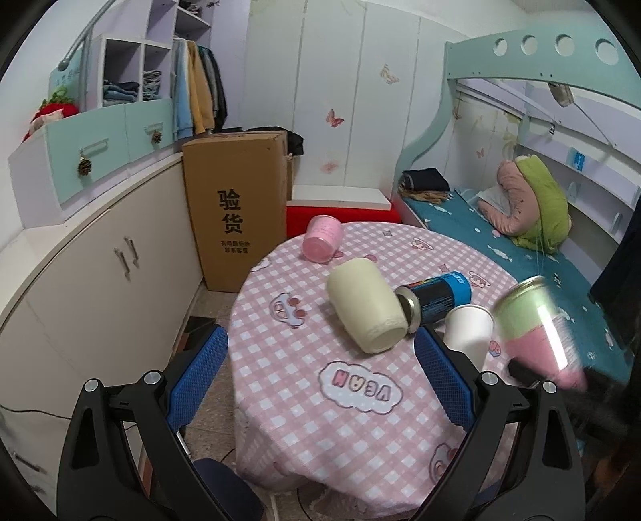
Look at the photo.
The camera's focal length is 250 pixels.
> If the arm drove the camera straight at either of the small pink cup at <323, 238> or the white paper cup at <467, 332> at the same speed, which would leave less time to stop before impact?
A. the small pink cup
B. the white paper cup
B
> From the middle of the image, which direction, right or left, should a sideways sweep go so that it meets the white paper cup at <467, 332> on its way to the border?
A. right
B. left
A
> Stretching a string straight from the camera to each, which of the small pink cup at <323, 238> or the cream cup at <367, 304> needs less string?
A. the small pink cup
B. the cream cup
B
